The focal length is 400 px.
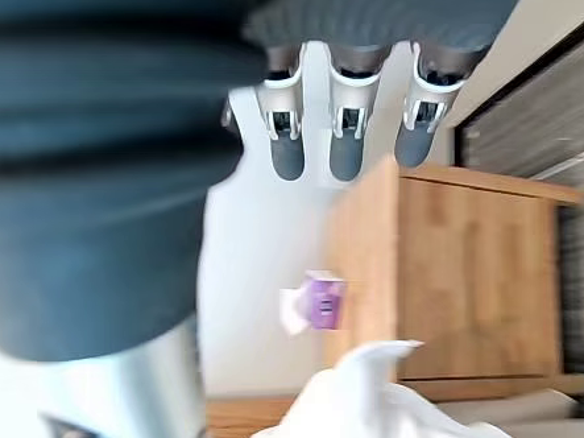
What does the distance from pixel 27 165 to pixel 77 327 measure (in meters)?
0.036

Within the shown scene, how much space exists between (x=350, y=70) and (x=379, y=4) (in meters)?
0.063

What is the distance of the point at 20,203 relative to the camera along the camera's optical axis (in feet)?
0.215

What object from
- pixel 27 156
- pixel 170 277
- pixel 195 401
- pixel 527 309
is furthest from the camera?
pixel 527 309

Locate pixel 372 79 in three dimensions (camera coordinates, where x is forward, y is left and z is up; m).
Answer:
(0.140, -0.027, 0.046)

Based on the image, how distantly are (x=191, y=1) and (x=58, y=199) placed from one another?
3.6 cm

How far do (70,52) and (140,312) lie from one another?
51 mm

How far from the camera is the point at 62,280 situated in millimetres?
77

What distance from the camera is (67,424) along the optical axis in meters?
0.103

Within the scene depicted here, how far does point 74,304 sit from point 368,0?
0.079m

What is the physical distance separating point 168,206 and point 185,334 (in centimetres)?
5.6

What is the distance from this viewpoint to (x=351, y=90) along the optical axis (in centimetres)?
14.8

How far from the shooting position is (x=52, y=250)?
7.3 cm

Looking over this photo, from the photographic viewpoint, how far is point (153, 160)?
2.71 inches

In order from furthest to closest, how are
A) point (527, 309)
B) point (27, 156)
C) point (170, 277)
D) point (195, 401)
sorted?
point (527, 309), point (195, 401), point (170, 277), point (27, 156)

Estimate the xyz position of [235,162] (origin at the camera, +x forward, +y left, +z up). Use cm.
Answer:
(8.2, 1.1, 1.1)

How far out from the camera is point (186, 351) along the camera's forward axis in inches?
4.77

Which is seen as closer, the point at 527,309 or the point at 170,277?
the point at 170,277

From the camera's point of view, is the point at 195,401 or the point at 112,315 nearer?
the point at 112,315

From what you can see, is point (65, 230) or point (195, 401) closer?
point (65, 230)

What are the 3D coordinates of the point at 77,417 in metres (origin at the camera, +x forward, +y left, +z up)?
(0.099, 0.054, -0.050)

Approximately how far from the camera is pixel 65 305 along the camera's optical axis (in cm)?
8.0

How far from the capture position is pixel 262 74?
7.7 centimetres
